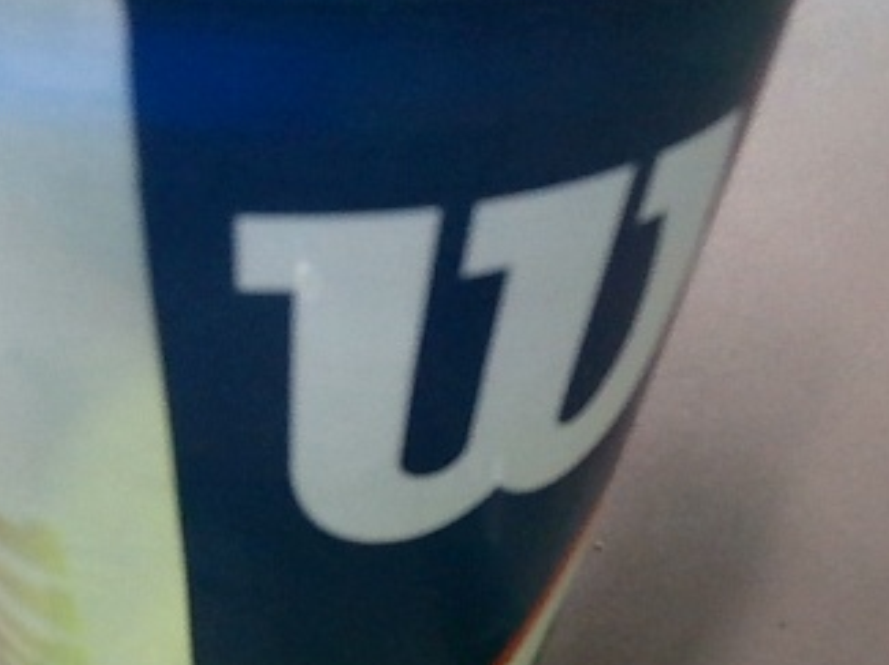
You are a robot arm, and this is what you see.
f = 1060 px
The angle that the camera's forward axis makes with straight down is 48 degrees.
